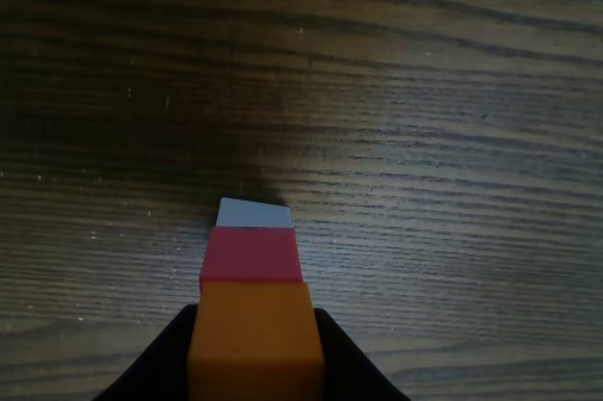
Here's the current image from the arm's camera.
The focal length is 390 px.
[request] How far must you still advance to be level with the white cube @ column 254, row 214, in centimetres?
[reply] 4.8 cm ahead.
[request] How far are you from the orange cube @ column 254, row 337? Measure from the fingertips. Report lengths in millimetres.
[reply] 19 mm in a straight line.
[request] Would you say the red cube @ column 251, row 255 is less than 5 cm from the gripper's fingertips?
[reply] yep
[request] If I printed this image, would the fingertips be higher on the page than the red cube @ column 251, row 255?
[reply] Nope.
